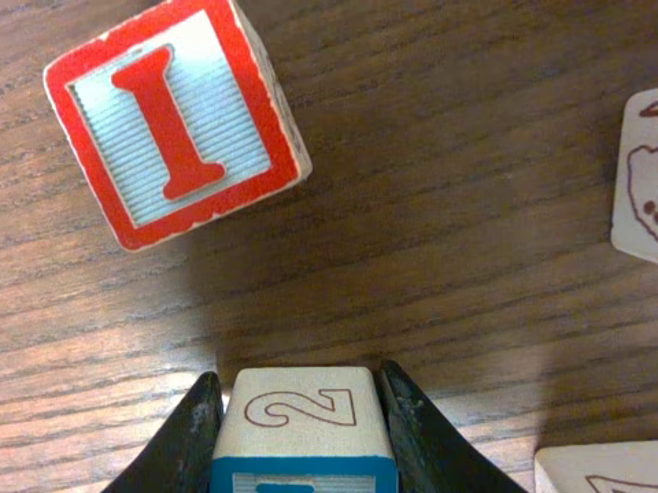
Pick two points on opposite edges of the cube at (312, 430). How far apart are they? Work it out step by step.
Physical size ≈ 3.0 cm
Edge pixels: (220, 430), (385, 430)
Size in the image = 385 − 220 = 165 px
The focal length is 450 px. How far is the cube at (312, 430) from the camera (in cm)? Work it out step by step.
Distance from the camera = focal length × physical size / size in the image = 450 × 3.0 / 165 = 8.2 cm
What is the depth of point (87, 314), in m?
0.103
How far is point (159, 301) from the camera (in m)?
0.101
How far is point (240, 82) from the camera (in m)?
0.060
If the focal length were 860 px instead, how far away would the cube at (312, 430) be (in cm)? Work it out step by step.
Distance from the camera = focal length × physical size / size in the image = 860 × 3.0 / 165 = 15.6 cm
